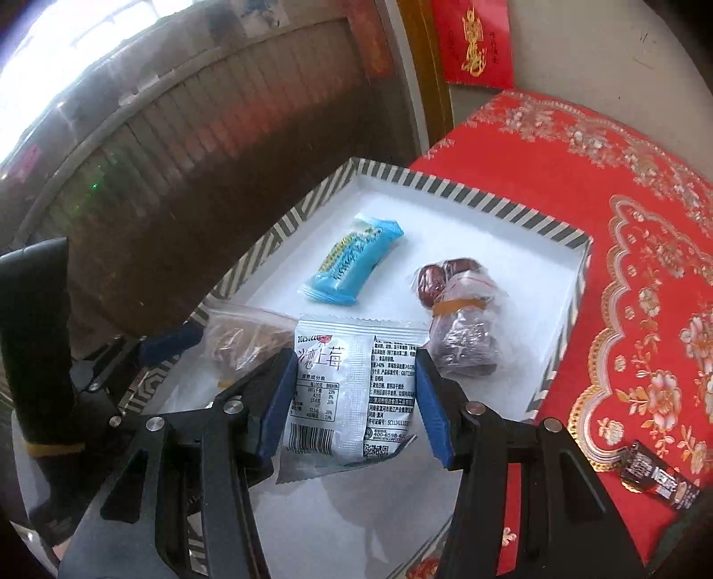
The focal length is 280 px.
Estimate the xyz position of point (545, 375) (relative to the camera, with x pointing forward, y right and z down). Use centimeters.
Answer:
(11.5, 10.2, 4.5)

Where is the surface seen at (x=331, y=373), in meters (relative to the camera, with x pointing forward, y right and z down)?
(0.110, -0.009, 0.034)

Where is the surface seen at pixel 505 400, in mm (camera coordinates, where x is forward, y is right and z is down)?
(132, 88, 63)

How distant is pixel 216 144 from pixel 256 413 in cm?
36.9

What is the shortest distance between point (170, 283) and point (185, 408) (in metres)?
0.233

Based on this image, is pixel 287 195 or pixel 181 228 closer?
pixel 181 228

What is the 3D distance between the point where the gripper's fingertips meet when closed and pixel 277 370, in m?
0.044

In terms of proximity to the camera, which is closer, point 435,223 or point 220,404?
point 220,404

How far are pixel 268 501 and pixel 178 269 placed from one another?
13.35 inches

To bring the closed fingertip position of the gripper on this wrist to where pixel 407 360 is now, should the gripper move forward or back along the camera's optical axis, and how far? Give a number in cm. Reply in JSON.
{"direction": "back", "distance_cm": 1.9}

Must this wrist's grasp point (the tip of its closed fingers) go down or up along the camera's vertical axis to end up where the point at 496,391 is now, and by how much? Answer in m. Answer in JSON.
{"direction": "down", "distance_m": 0.022}

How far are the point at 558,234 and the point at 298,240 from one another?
0.215 m

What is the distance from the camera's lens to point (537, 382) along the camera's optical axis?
127mm

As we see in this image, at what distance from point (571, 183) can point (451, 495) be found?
30.6 centimetres

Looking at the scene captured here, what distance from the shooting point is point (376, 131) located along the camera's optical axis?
1.668 feet

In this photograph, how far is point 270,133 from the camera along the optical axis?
354 millimetres

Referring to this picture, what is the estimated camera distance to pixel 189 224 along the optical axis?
1.086 ft

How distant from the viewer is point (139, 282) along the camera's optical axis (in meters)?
0.305

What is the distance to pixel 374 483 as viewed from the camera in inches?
4.99

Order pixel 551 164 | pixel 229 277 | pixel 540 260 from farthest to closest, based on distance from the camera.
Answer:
pixel 551 164 > pixel 229 277 > pixel 540 260

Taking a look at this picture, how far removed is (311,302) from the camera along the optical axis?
0.688 ft

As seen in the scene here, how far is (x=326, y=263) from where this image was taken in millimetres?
201

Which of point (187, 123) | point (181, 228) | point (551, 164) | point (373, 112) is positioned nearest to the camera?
point (551, 164)

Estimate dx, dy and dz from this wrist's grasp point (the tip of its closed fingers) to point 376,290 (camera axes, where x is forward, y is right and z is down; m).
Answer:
(0.071, 0.016, -0.037)

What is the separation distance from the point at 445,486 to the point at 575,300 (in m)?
0.129

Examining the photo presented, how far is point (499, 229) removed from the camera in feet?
0.612

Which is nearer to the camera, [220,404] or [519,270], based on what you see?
[220,404]
